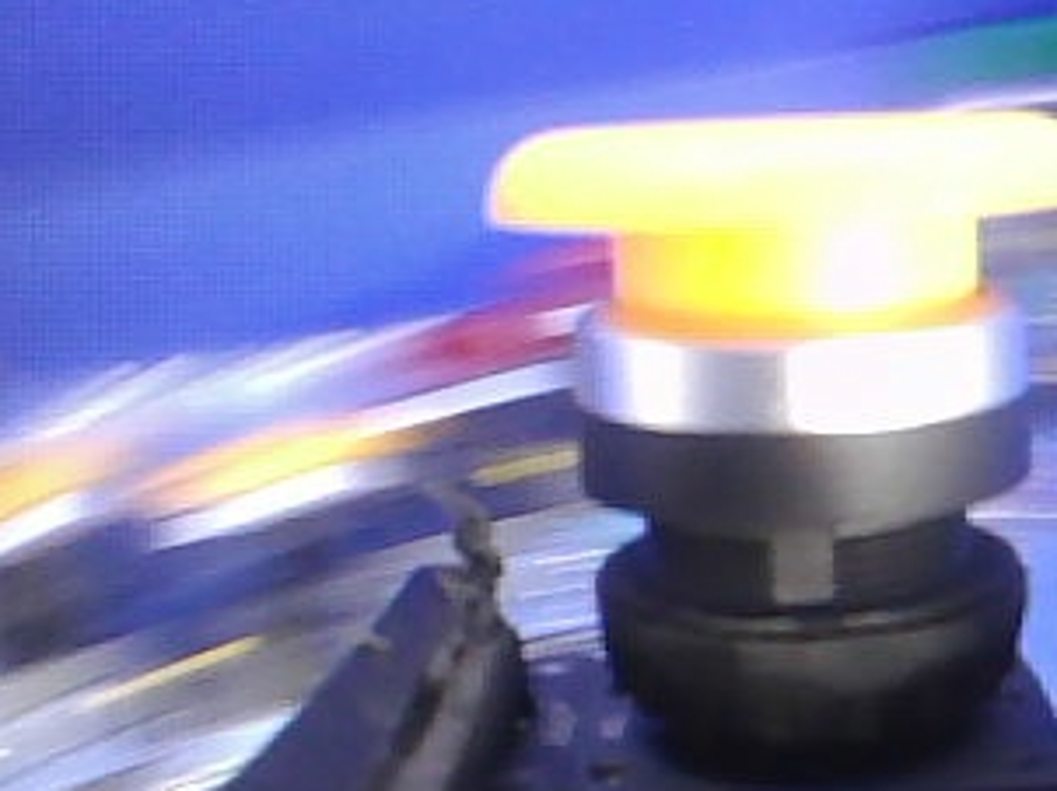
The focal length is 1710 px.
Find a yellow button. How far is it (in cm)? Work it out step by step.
Pixel: (796, 222)
Edge pixels: (791, 116), (799, 329)
Apparent span = sqrt((799 - 791)^2 + (329 - 116)^2) = 213 px
Physical span: about 1.2 cm
Distance = focal length * physical span / apparent span = 1710 * 1.2 / 213 = 9.6 cm
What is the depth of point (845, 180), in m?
0.093
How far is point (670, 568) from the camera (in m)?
0.101
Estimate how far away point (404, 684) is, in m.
0.094
